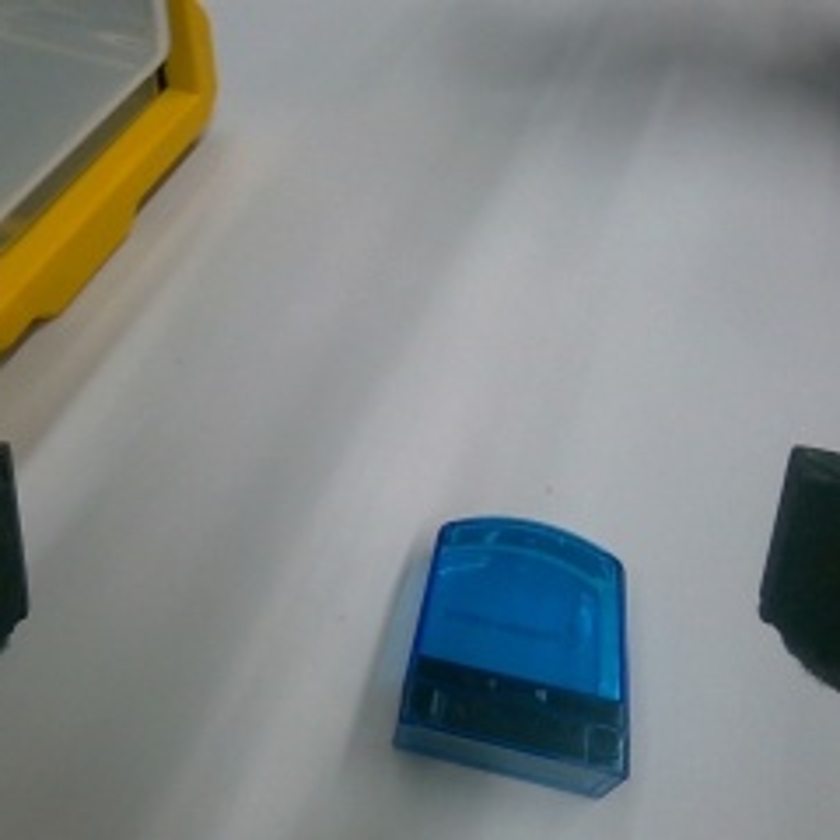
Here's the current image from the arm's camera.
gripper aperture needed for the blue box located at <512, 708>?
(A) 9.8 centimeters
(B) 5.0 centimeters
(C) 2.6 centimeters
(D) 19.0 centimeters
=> B
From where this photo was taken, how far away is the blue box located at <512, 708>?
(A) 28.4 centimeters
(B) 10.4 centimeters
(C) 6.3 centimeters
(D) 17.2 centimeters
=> D
